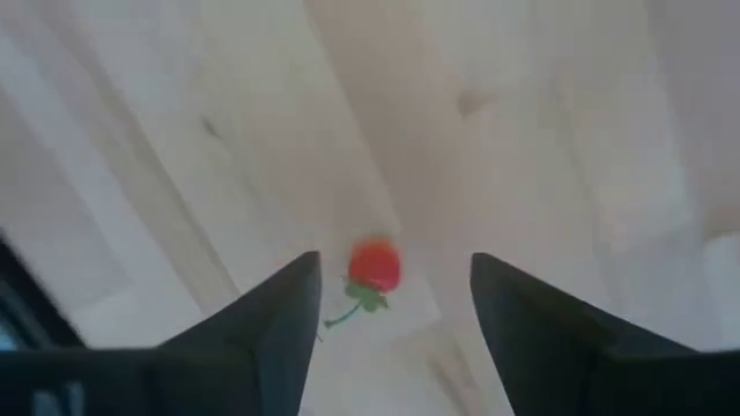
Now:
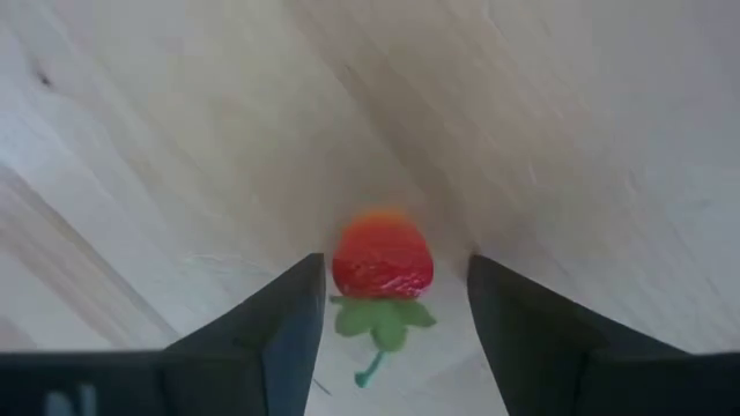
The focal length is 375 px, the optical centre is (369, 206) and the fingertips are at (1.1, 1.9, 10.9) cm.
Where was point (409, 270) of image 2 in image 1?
[386, 276]
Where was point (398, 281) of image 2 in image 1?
[379, 280]
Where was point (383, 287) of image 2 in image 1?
[371, 280]
